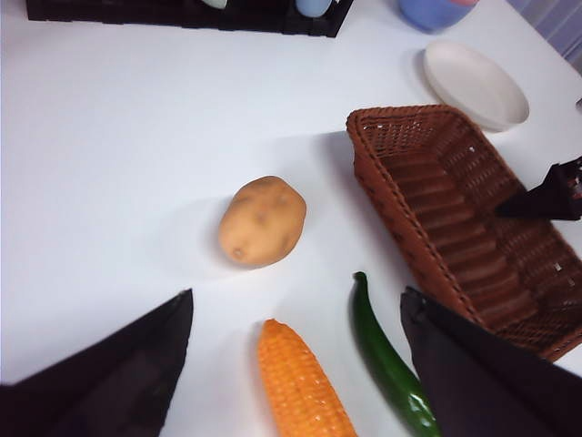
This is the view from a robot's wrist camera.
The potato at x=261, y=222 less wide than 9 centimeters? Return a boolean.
true
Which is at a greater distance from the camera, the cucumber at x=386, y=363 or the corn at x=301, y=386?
Probably the cucumber.
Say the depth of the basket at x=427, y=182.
Roughly 49.3 centimeters from the viewpoint.
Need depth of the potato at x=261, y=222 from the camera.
Close to 32.0 centimeters.
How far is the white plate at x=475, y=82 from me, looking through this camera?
It's roughly 71.5 centimeters from the lens.
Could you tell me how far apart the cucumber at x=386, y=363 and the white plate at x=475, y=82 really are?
Roughly 57.1 centimeters in a straight line.
